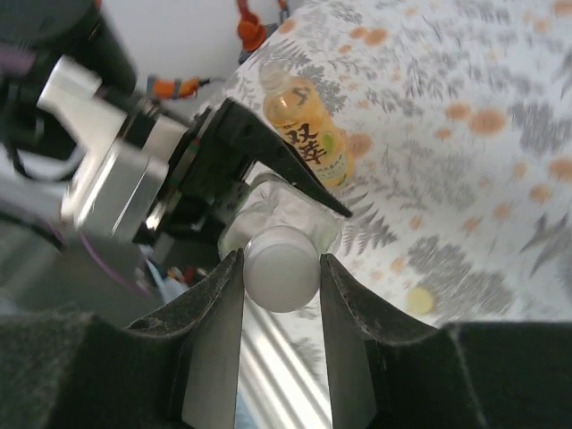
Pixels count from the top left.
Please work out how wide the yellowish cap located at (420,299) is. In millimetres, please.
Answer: 31 mm
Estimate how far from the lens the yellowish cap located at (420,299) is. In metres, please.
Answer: 0.400 m
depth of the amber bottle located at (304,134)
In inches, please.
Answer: 15.6 in
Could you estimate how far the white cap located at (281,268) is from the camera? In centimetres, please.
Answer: 14.0 cm
